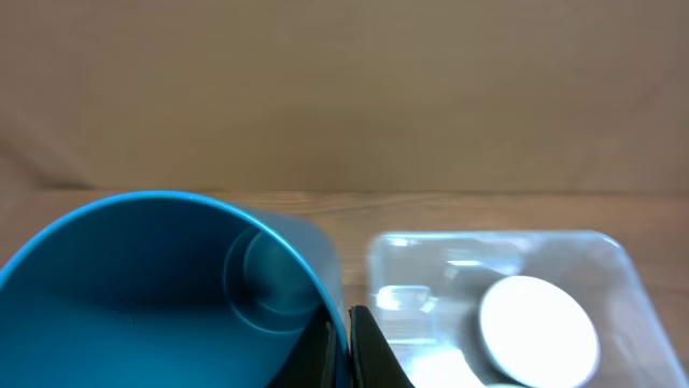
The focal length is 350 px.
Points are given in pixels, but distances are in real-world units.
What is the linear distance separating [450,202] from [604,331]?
0.27 m

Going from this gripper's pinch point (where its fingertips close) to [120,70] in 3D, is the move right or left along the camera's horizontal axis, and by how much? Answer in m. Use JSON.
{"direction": "left", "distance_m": 0.272}

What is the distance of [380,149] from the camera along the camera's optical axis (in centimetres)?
50.8

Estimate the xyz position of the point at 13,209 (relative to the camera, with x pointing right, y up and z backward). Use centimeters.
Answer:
(-55.7, -2.4, -57.9)

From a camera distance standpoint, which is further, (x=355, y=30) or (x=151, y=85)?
(x=151, y=85)

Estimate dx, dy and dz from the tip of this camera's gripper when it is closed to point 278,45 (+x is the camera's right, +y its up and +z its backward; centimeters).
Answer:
(-7.3, 19.5, -28.2)

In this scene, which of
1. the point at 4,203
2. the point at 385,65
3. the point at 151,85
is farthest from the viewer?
the point at 4,203

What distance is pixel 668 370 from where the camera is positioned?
318mm

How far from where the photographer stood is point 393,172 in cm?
55.3

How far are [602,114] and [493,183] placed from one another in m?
0.17

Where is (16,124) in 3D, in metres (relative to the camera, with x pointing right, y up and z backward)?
(-0.481, 0.103, -0.505)

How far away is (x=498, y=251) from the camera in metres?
0.41

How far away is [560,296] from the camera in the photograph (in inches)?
16.54

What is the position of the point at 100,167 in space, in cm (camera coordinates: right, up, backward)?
(-40.9, 4.6, -57.6)

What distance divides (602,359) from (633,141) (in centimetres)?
28.7

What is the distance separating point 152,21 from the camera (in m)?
0.36

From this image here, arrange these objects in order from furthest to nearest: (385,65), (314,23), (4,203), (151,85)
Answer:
(4,203)
(151,85)
(385,65)
(314,23)

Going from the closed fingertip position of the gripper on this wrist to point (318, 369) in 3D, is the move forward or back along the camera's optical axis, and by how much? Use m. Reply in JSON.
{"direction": "back", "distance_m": 0.034}

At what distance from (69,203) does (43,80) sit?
0.26 meters

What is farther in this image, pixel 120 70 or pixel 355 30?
pixel 120 70

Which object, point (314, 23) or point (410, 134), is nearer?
point (314, 23)

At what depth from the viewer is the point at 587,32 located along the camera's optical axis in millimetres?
345

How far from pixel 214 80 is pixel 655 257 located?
67.0cm

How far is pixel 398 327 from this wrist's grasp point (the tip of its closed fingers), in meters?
0.40

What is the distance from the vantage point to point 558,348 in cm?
38.7

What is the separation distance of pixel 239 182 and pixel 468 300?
1.322 feet

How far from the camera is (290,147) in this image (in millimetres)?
514
